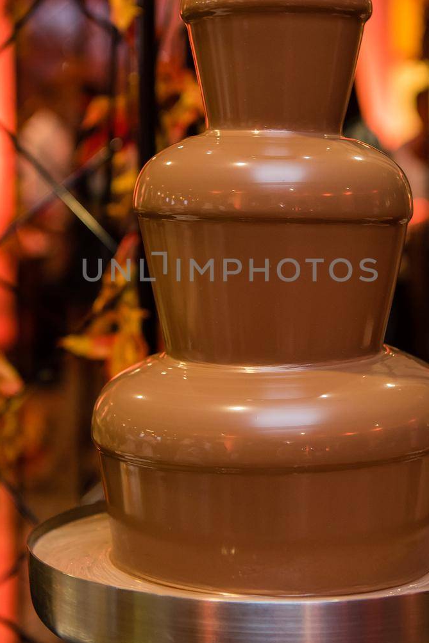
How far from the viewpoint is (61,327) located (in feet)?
5.32

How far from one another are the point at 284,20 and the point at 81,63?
144 inches

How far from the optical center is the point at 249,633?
0.79 m

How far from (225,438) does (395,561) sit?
167mm

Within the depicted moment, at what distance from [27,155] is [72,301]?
3690mm

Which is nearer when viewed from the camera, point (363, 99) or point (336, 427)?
point (336, 427)

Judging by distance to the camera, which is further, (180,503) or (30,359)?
(30,359)

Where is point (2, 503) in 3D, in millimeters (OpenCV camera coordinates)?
(-803, 688, 4434)

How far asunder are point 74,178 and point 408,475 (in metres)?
0.80

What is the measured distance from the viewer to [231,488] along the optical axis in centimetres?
82

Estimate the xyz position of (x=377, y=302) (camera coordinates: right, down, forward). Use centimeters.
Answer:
(13, -1, 91)

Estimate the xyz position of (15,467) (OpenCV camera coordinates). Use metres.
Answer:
(-0.52, 0.38, 3.06)

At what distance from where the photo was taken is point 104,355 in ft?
4.90

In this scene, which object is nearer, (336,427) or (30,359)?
(336,427)

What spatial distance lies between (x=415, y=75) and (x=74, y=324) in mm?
5860

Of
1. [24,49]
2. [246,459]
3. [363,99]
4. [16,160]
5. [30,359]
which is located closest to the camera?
[246,459]

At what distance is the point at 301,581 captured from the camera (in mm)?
832

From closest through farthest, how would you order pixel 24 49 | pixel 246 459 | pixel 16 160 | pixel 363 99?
pixel 246 459 → pixel 24 49 → pixel 16 160 → pixel 363 99

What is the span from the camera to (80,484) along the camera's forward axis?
3.09 metres

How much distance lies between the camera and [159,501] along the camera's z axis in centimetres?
85

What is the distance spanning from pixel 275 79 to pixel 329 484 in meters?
0.31

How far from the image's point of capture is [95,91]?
3.67 metres

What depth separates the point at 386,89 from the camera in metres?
7.73
